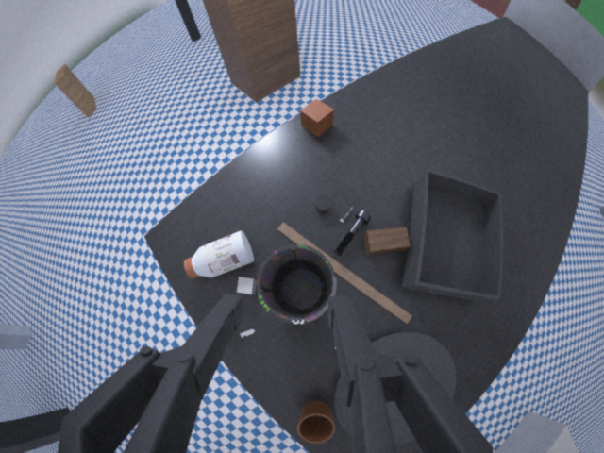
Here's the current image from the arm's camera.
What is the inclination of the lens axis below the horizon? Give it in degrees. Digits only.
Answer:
73
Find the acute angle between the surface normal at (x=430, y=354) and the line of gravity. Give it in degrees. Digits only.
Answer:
16
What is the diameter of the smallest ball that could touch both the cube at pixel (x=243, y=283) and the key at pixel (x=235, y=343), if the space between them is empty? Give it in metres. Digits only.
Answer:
0.05
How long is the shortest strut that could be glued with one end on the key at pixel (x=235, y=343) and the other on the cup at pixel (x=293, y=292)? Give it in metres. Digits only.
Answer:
0.06
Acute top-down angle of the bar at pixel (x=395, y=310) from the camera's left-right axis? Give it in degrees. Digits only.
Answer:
38
